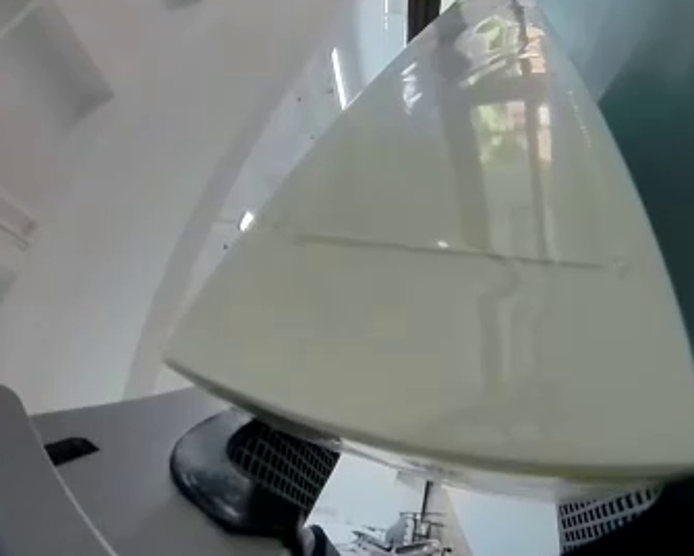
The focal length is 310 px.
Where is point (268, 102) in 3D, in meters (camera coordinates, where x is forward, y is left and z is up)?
(1.941, 0.585, 1.133)

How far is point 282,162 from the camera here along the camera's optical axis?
4786 mm

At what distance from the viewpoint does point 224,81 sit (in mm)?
1964

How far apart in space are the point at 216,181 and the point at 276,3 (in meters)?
1.993

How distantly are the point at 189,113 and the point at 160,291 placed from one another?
116.0 cm

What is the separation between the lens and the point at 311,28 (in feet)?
7.042

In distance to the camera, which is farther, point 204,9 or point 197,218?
point 204,9

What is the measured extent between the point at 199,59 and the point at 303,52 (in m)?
0.820

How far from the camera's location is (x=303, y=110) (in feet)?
16.317

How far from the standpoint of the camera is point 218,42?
2.117 m

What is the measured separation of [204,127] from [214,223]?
612 mm

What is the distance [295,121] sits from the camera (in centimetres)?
483.7

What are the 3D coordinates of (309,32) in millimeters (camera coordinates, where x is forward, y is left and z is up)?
(2128, 428, 1949)

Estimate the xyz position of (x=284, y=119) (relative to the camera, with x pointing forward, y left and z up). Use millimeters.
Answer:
(4578, 1072, 2391)

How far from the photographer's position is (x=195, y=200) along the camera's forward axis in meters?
1.679

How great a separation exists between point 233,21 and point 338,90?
2.565 m

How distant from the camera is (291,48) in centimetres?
205.8

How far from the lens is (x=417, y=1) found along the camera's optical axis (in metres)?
0.487

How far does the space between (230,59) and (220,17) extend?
71.3 centimetres
